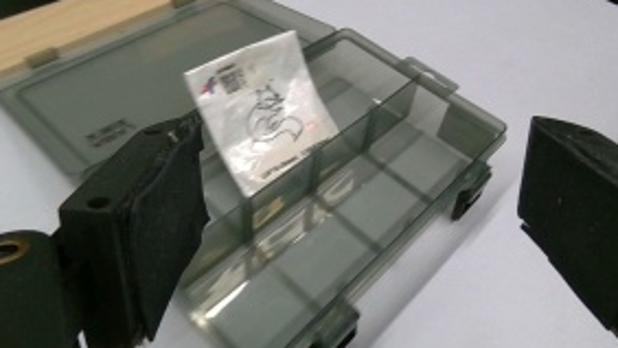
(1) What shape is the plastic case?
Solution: Rectangular
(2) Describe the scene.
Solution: An open, see-through grey plastic case with dividers sits on a pale surface. A small white packet with dark printing leans inside it. Black gripper fingers show at the left and right edges.
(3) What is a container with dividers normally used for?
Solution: Sorting and storing small items
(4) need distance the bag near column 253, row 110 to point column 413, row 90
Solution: 10.3 cm
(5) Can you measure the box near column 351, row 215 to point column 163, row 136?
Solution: 19.1 cm
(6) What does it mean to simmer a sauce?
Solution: Cook it gently just below boiling
